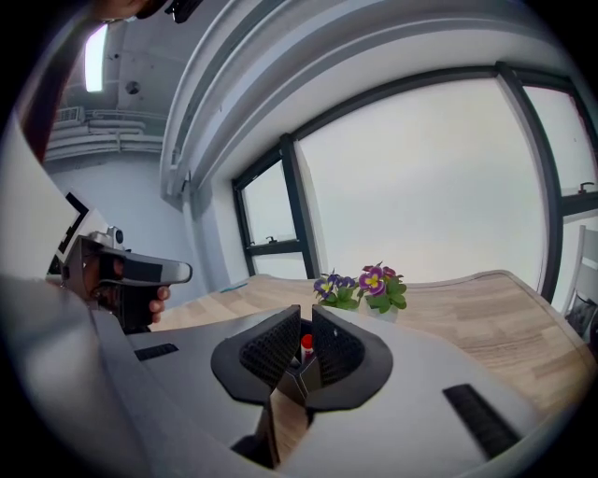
Prompt: From where the camera sits, does point (x=239, y=152) lie nearer than point (x=236, y=238)?
Response: yes

Prompt: Compare the depth of point (x=212, y=203) and point (x=193, y=217); which is closer to the camera?
Response: point (x=212, y=203)

Prompt: What is the depth value of point (x=415, y=327), in metres?
Response: 0.24

Prompt: What distance separates point (x=248, y=270) from the camera, in metres?
Response: 1.59

Prompt: What's the distance from my viewpoint to point (x=400, y=299), in metres?
Response: 0.24

Prompt: What's the straight distance from point (x=239, y=152) over to point (x=400, y=299), in metres?
Response: 1.43

